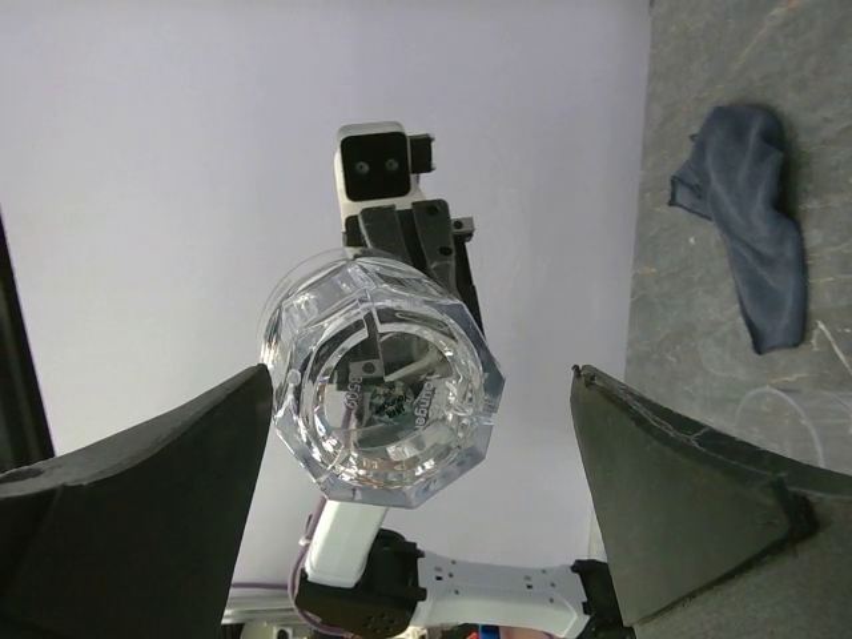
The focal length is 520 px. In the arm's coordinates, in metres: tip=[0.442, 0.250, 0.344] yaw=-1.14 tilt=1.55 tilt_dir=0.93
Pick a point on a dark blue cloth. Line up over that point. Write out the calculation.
Dark blue cloth: pixel (728, 180)
Where the gripper would land: (419, 379)
Offset right in the image ≈ -0.271 m, after correcting for the viewing angle (in raw pixels, the point is right of the landing spot)
Offset up in the image ≈ 0.201 m
Image right, in the arm's axes = (cos(yaw), sin(yaw)) = (cos(-1.14), sin(-1.14)) = (0.418, -0.909)
Image up, in the arm's axes = (-sin(yaw), cos(yaw)) = (0.909, 0.418)
Move = offset right · image right + offset up · image up = -0.271 · (0.418, -0.909) + 0.201 · (0.909, 0.418) = (0.069, 0.330) m
Goal = tip + move = (0.442, 0.250) + (0.069, 0.330) = (0.511, 0.580) m
Length of the move = √(0.069² + 0.330²) = 0.337 m
Lined up already (within 0.02 m)? 0.337 ≥ 0.02, so no
